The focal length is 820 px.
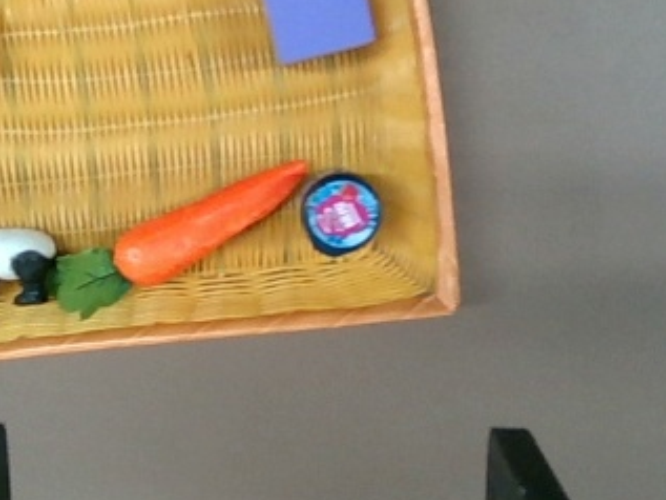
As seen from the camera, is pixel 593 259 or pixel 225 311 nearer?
pixel 225 311

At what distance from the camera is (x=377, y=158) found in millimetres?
558

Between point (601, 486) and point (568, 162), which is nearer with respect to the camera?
point (568, 162)

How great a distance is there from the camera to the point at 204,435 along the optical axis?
0.598m

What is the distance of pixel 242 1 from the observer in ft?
1.783

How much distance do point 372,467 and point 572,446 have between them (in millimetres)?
146

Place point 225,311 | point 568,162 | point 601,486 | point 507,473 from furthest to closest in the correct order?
point 601,486 → point 568,162 → point 225,311 → point 507,473

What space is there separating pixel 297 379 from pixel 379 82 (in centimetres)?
21.8

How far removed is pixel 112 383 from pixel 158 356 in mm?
39

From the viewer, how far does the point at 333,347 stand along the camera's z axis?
59.2 cm

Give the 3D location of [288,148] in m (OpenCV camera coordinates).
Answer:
(-0.031, -0.071, 0.561)

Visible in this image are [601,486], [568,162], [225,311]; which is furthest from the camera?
[601,486]

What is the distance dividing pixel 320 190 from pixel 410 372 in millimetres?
179

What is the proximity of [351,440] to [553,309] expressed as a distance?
17.3 cm

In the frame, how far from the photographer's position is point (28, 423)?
0.588m

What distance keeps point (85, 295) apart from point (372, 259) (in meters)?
0.193

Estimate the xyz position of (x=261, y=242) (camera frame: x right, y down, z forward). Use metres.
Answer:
(-0.050, -0.006, 0.569)

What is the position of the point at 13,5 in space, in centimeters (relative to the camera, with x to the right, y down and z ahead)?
(-21.9, -16.7, 53.6)

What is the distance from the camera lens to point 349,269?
22.20 inches

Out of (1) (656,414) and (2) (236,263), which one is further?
(1) (656,414)

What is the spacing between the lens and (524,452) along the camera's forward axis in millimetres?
143

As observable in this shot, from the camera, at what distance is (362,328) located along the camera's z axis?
0.591 metres

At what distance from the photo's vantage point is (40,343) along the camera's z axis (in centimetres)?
51.5
